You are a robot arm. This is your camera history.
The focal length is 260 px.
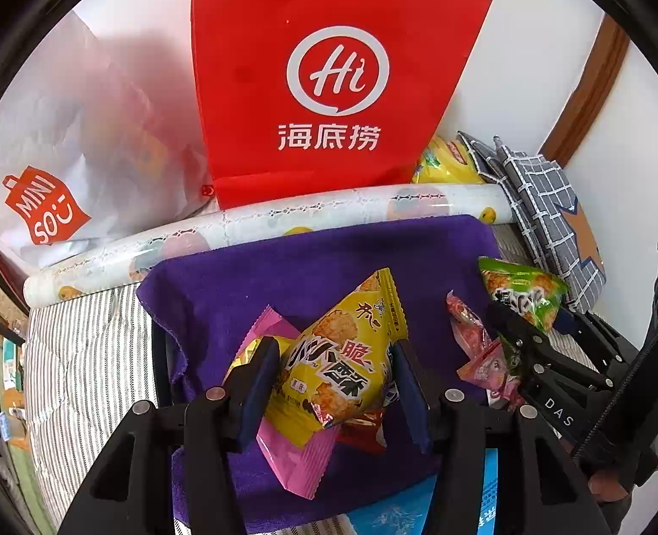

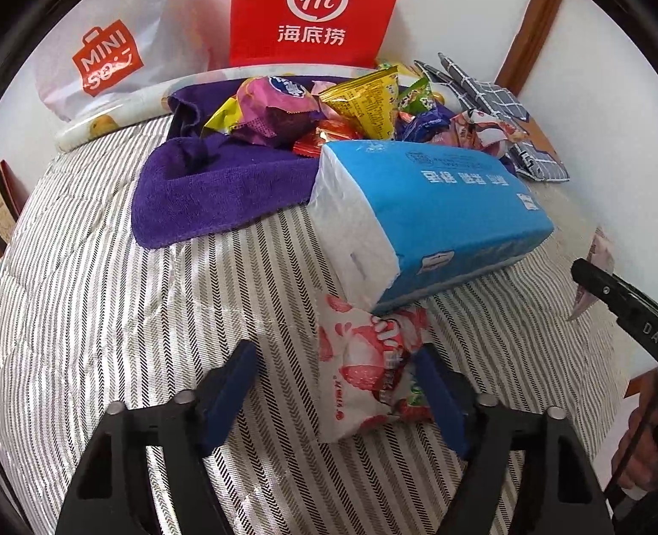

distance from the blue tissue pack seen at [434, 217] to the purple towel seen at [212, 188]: 4.5 inches
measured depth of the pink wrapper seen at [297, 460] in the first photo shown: 4.2 inches
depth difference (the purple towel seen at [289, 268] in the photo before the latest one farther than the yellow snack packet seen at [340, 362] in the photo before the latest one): 5.3 inches
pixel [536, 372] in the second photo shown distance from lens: 5.2 inches
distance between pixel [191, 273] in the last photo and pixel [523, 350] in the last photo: 8.7 inches
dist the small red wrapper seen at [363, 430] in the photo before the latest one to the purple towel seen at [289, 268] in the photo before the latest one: 5.7 inches
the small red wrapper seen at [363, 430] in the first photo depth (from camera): 6.0 inches
